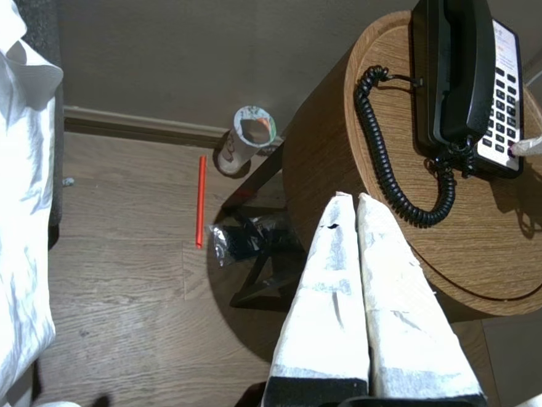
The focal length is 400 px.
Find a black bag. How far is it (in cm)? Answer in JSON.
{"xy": [242, 238], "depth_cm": 94.0}
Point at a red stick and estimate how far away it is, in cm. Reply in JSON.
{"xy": [201, 200], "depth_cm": 93.0}
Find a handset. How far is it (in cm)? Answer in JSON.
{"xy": [463, 68], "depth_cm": 43.2}
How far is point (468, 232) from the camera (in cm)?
45.6
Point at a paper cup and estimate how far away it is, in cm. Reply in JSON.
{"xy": [249, 135], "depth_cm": 86.0}
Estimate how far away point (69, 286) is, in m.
0.750
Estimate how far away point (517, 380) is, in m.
1.171
